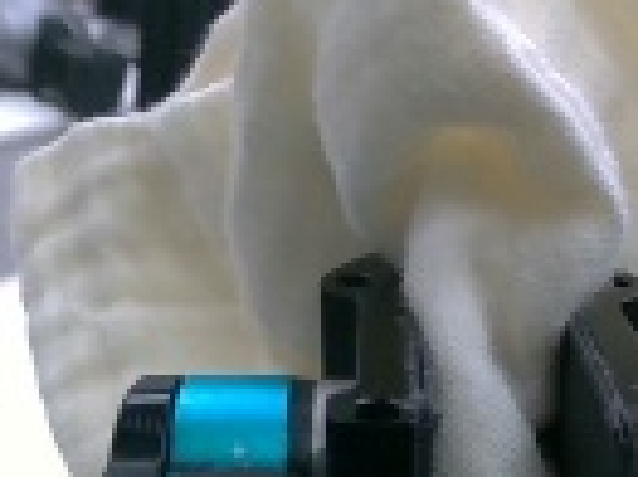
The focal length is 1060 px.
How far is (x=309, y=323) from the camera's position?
131 mm

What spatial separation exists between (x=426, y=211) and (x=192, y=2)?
4.557ft

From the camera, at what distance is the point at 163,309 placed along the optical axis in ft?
0.49

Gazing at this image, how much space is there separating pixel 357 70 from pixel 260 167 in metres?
0.03

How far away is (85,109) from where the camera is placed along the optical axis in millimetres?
2508

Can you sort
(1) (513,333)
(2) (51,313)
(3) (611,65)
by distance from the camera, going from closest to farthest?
(1) (513,333) < (3) (611,65) < (2) (51,313)

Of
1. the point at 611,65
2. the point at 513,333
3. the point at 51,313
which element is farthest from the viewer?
the point at 51,313

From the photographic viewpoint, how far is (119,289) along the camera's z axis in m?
0.15

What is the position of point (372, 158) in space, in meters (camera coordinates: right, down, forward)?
(0.006, -0.008, 0.108)

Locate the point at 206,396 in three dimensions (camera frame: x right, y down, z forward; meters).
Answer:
(-0.009, 0.013, 0.087)

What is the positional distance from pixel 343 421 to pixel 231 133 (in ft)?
0.23

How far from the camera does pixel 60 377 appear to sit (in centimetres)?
14.5

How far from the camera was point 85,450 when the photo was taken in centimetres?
13.6

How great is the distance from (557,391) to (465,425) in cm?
1.1

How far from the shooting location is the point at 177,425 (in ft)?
0.28

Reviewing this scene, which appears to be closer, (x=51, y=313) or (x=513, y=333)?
(x=513, y=333)

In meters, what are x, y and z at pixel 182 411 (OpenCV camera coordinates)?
(-0.011, 0.014, 0.085)

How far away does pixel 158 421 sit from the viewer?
0.279 feet

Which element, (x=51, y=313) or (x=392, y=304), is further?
(x=51, y=313)

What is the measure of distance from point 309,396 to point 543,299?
0.083ft

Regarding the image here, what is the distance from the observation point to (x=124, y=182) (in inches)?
6.18
